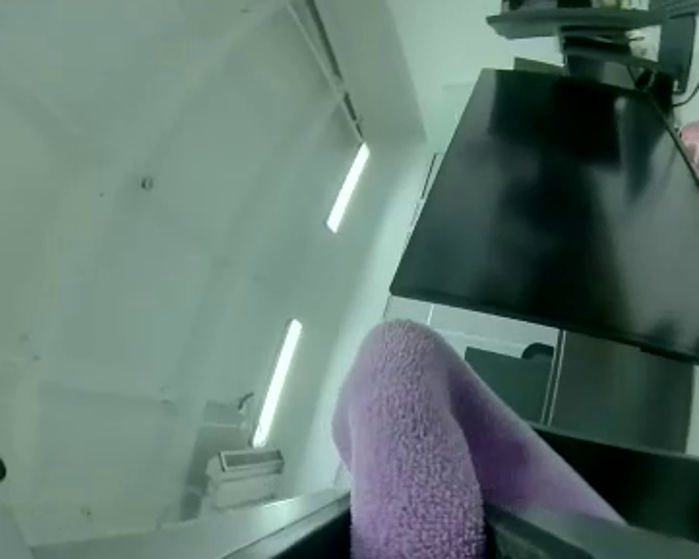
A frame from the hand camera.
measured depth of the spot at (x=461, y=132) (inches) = 15.5
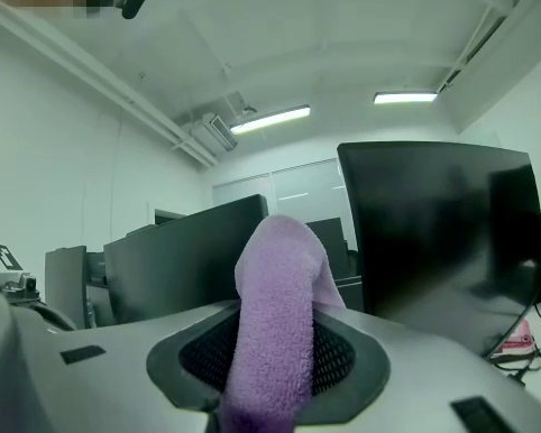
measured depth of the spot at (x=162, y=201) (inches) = 86.4
